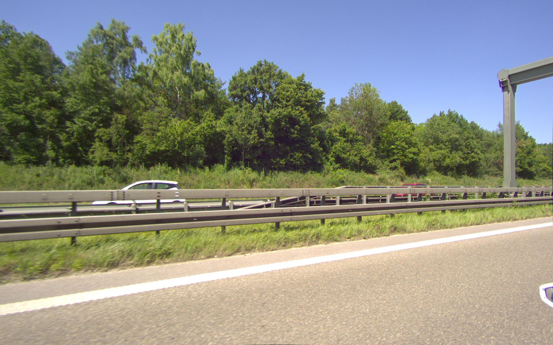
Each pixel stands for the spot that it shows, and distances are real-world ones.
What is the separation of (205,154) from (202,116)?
183 inches

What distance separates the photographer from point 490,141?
76.7 metres

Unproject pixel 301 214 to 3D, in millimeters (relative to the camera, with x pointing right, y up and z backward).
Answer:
(521, -903, -6605)

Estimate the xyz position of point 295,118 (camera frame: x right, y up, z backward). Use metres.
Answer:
(2.13, 6.80, -35.77)

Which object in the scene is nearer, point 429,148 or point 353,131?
point 353,131

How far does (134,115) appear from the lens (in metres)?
31.5

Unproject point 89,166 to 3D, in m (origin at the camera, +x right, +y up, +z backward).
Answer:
(-16.44, 0.68, -24.69)

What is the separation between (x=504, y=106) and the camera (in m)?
14.3

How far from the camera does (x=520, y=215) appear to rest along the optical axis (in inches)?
425

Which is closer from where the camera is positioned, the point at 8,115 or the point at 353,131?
the point at 8,115

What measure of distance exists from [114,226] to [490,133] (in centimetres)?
8469

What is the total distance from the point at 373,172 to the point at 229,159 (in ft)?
77.5

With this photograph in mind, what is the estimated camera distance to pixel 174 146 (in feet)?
97.2

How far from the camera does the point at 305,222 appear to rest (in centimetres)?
773

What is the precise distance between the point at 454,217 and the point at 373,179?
33378 mm

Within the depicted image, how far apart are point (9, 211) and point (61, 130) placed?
24.4 meters

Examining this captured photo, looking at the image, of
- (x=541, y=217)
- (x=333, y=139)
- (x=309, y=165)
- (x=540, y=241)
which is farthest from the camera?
(x=333, y=139)

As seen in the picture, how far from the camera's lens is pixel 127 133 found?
3174cm

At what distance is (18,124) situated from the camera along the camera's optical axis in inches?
1136

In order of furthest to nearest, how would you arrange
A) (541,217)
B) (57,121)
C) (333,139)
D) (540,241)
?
(333,139) → (57,121) → (541,217) → (540,241)

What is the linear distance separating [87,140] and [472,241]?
32.8 meters

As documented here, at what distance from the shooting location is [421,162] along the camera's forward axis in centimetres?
4877

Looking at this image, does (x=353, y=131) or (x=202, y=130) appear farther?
(x=353, y=131)
